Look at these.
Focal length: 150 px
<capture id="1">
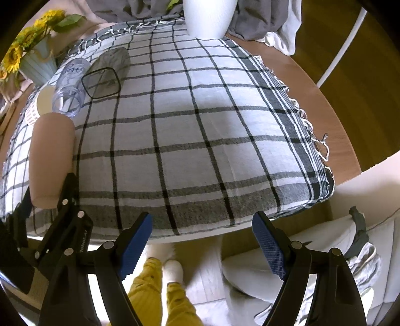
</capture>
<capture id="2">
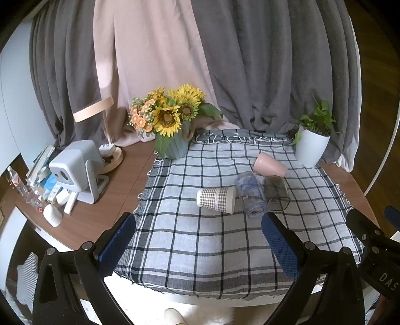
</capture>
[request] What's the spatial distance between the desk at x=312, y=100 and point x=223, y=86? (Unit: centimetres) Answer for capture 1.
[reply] 21.8
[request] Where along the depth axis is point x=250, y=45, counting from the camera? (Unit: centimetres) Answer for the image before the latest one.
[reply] 31.7
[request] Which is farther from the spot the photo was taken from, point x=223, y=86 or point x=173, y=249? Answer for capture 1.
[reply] point x=173, y=249
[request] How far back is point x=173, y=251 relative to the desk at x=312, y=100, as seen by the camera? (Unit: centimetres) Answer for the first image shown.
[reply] 57.7
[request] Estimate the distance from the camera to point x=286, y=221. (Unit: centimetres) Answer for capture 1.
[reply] 90.1
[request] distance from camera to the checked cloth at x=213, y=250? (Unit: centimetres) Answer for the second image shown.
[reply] 31.9
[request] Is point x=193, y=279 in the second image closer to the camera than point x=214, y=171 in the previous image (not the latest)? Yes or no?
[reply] No
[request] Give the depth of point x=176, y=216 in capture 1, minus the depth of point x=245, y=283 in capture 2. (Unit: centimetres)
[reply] -9.5
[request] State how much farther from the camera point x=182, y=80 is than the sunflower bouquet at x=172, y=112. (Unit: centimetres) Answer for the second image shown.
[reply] 13.2
